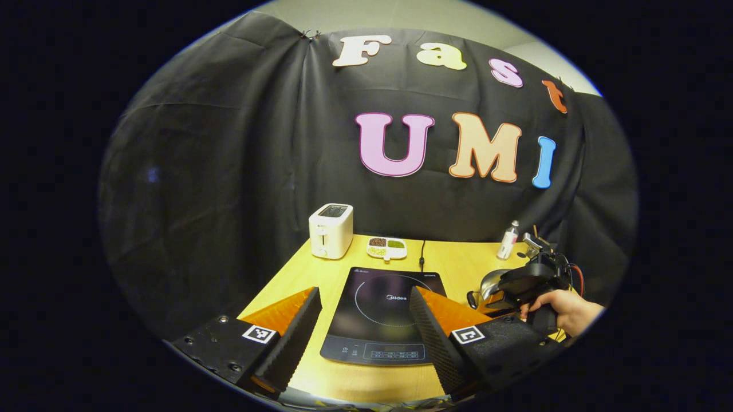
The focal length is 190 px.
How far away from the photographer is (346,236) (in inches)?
25.76

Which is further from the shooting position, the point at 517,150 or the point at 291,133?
the point at 291,133

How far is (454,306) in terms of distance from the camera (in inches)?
3.81

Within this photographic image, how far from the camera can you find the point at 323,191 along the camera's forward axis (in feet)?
2.58

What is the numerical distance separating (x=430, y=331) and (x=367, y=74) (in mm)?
896

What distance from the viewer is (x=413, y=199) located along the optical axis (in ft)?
2.36

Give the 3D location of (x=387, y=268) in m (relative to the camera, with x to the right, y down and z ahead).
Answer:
(0.067, 0.226, 0.584)

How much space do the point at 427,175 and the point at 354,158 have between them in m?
0.30

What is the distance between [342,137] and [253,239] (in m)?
0.61

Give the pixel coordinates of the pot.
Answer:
(491, 281)

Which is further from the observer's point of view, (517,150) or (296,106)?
(296,106)

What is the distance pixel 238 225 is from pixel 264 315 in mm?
639

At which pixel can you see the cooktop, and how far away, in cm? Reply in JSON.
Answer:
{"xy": [383, 309], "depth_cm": 37.1}

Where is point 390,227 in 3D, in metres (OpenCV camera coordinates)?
(0.096, 0.090, 0.779)

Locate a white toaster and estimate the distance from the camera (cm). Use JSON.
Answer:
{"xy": [330, 230], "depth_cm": 57.8}

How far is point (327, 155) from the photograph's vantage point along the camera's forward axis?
2.410 ft

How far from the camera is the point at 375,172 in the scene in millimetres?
714

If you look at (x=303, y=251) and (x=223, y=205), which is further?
(x=303, y=251)

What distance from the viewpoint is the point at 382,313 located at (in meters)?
0.36

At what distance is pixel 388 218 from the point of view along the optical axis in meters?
0.77
